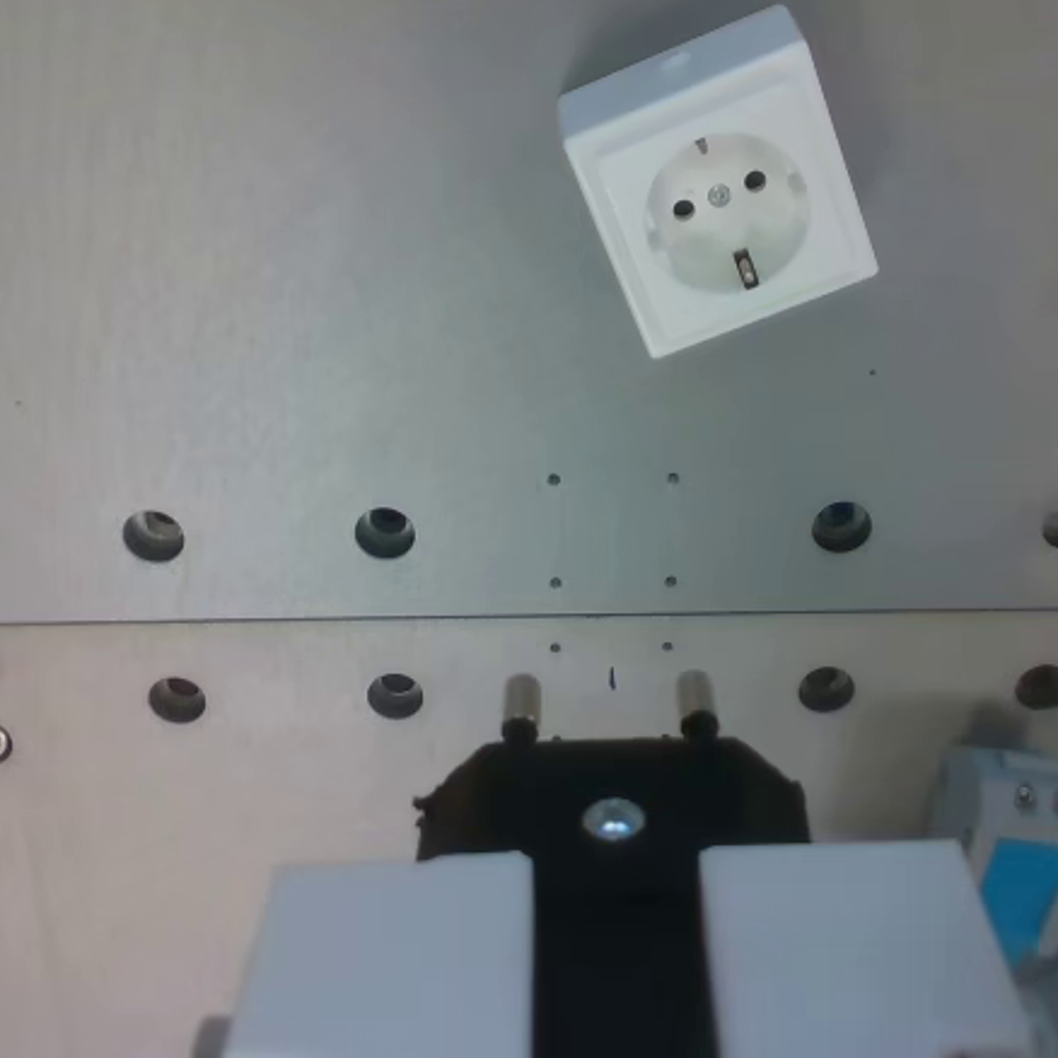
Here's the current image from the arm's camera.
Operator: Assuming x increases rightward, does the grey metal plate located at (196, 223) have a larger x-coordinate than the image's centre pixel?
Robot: No
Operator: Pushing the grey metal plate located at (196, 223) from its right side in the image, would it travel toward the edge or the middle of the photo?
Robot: The edge
